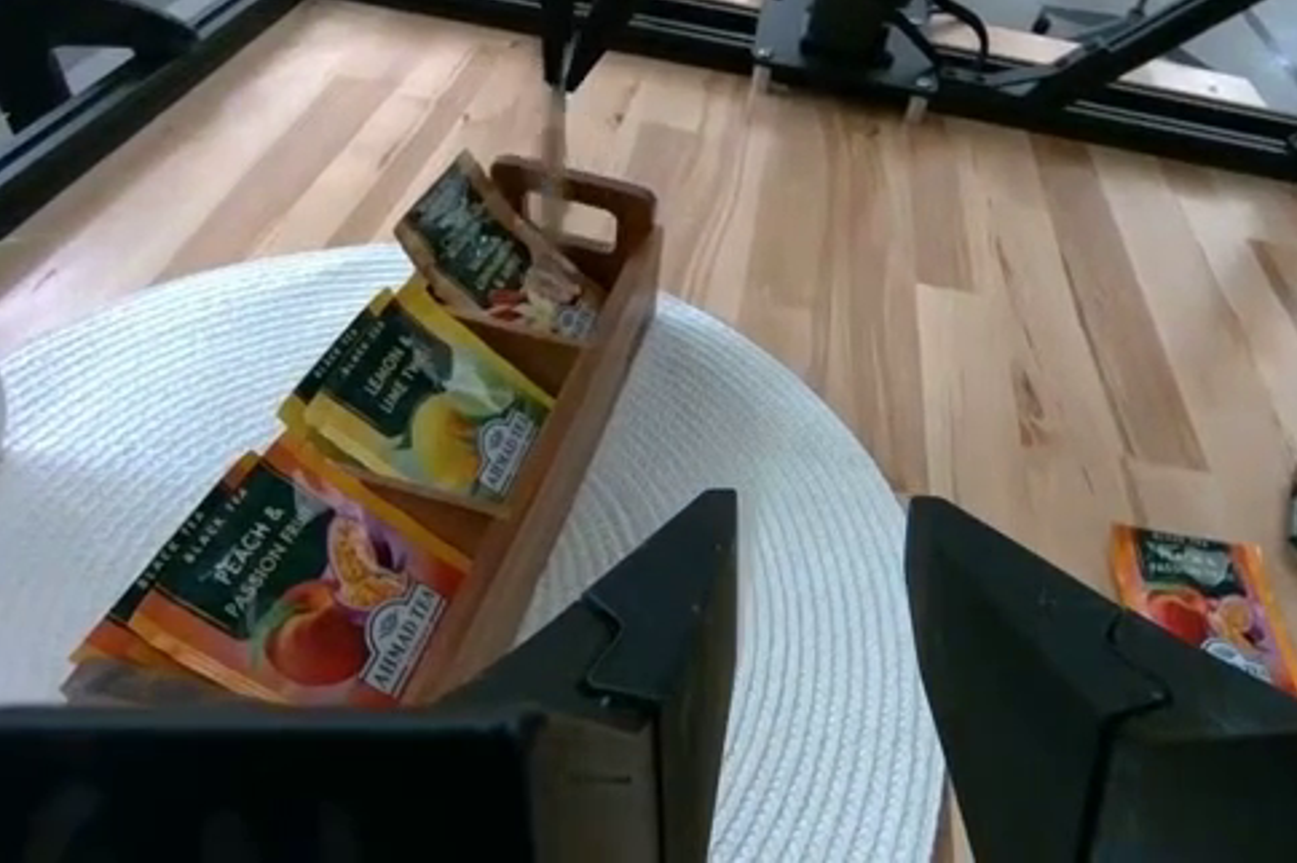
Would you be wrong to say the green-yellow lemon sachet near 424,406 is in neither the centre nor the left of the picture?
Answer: yes
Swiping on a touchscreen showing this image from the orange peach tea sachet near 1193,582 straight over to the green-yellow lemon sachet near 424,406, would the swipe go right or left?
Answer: left
